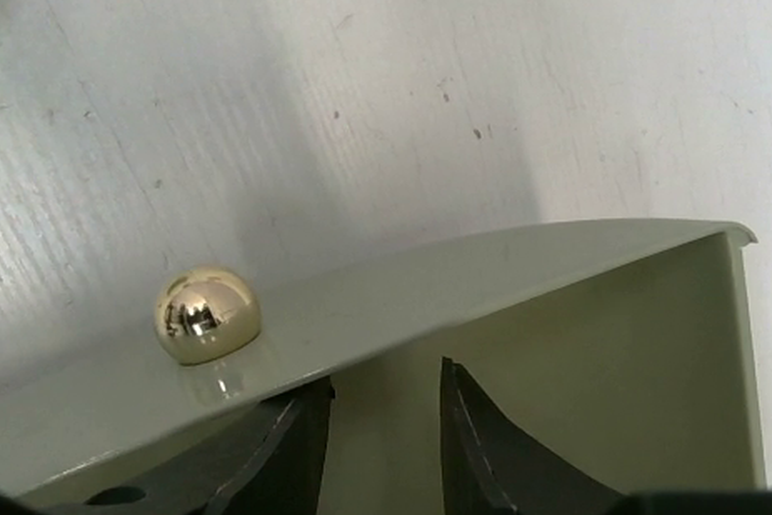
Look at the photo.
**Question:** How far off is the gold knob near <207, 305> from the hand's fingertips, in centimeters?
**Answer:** 4.2 centimeters

